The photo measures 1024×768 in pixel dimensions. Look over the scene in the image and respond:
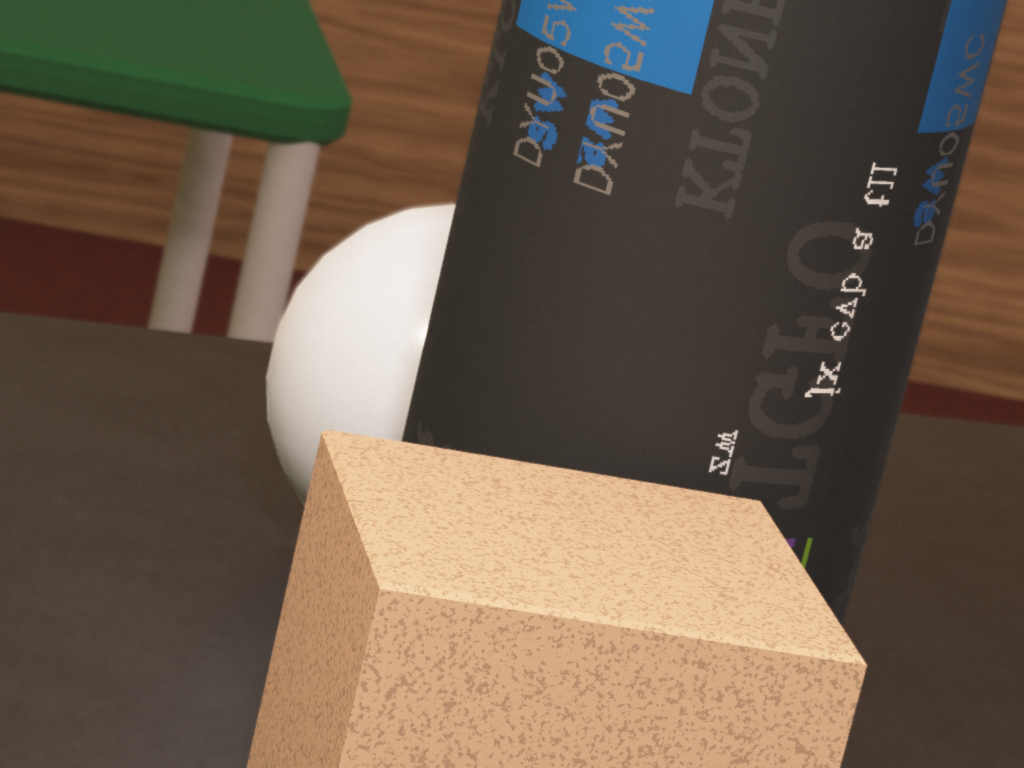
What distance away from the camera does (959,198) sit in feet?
12.48

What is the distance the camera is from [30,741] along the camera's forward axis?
634mm

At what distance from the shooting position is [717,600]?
575 mm

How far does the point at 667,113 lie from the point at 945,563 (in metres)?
0.24

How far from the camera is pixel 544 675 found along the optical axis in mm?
558

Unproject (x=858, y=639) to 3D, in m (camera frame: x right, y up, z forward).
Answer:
(0.064, -0.047, 0.771)

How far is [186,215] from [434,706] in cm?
215.5

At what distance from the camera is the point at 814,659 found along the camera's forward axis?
564 mm

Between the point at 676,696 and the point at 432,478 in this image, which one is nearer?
the point at 676,696

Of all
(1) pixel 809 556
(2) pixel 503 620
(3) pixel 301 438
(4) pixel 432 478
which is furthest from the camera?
(3) pixel 301 438

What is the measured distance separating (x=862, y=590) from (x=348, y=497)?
0.24m

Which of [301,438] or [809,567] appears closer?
[809,567]

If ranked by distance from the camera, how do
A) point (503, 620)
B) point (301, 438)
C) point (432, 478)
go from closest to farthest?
point (503, 620) → point (432, 478) → point (301, 438)

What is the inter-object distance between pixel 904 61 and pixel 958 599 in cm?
21.3

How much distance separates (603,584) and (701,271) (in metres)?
0.07

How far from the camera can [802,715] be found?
22.28 inches

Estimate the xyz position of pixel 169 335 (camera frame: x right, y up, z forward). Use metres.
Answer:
(-0.071, 0.010, 0.860)

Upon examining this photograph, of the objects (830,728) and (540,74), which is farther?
(540,74)

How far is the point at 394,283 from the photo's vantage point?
0.72 meters

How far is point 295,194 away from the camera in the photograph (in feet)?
7.57

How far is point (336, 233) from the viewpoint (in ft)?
12.24

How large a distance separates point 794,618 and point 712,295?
6.6 centimetres

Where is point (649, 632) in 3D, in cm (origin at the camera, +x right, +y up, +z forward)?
(1.8, -3.3, 55.9)
